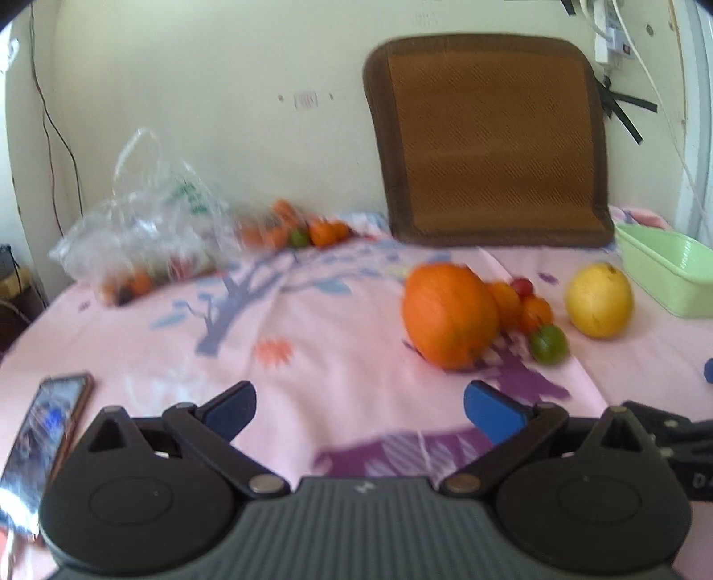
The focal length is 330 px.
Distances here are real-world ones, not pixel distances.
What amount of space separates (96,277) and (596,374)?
54.1 cm

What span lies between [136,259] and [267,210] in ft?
0.756

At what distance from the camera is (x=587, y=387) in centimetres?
18.3

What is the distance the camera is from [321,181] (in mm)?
496

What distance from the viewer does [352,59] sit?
1.287ft

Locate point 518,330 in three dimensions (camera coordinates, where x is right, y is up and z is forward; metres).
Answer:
(0.124, -0.018, 0.249)

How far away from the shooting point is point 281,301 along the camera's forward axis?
0.316 metres

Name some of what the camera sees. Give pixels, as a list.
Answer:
- phone [45, 428]
- cable [660, 103]

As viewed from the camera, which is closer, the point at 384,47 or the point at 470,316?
the point at 470,316

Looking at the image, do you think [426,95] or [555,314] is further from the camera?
[426,95]

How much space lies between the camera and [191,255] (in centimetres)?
38.7

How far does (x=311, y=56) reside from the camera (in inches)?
15.38

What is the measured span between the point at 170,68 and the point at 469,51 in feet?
1.599

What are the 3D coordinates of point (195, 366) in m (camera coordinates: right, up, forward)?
(-0.133, -0.047, 0.237)

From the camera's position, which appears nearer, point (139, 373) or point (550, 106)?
point (139, 373)

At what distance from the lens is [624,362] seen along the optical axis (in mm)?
199

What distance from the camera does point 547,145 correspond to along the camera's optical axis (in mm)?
419

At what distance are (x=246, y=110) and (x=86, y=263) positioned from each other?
0.329 metres
